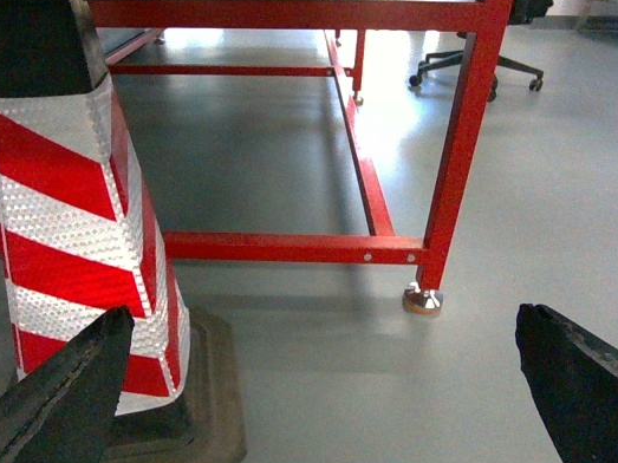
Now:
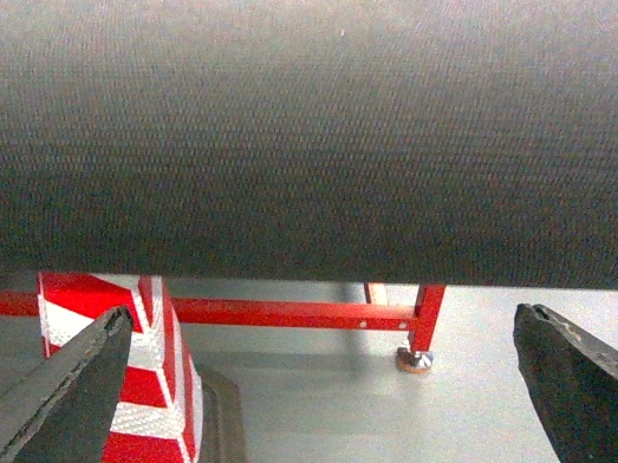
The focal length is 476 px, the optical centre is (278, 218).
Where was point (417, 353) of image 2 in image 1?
[426, 292]
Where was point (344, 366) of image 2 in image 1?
[346, 307]
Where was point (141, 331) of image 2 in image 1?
[114, 221]
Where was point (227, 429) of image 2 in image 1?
[217, 364]
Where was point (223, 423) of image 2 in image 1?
[213, 358]
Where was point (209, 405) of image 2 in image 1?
[198, 340]
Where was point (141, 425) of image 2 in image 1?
hidden
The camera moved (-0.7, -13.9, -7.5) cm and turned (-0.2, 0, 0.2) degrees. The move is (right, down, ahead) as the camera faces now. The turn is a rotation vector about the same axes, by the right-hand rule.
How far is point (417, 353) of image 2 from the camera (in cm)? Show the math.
Same point in image 1: (426, 292)
Lens distortion: small
Corrected for the turn = (426, 292) rotated by (0.2, 0, -0.2) degrees = (426, 290)
Shift in y = 290 - 353 = -63 px
Pixels from centre = 290 - 218 = 72 px
Depth = (focal length * move down - pixels from centre * move ahead) / shift = (476 * (-13.9) - 72 * (-7.5)) / (-63) = (-6616.4 - (-540)) / (-63) = -6076.4 / (-63) = 96.5 cm
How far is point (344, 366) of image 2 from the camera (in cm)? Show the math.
Same point in image 1: (346, 307)
Lens distortion: small
Corrected for the turn = (346, 307) rotated by (0.2, 0, -0.2) degrees = (346, 305)
Shift in y = 305 - 366 = -61 px
Pixels from centre = 305 - 218 = 87 px
Depth = (focal length * move down - pixels from centre * move ahead) / shift = (476 * (-13.9) - 87 * (-7.5)) / (-61) = (-6616.4 - (-652.5)) / (-61) = -5963.9 / (-61) = 97.8 cm
